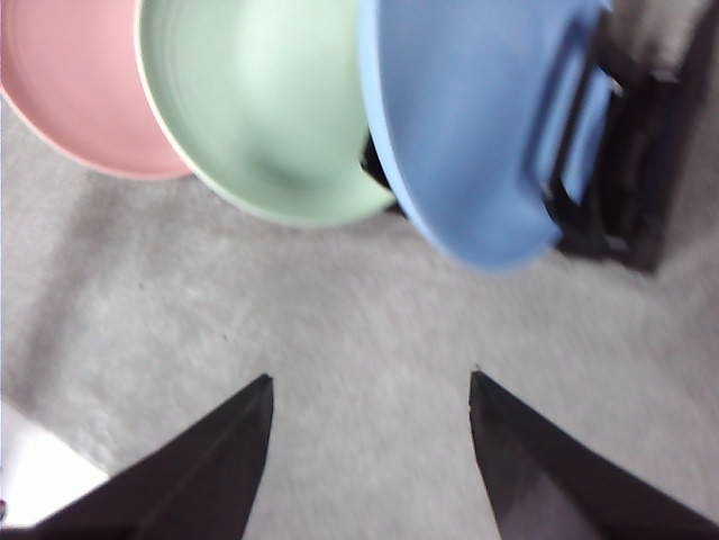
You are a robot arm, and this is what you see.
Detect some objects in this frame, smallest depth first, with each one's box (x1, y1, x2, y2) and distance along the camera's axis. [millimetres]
green plate: [136, 0, 394, 226], 328 mm
pink plate: [0, 0, 189, 180], 408 mm

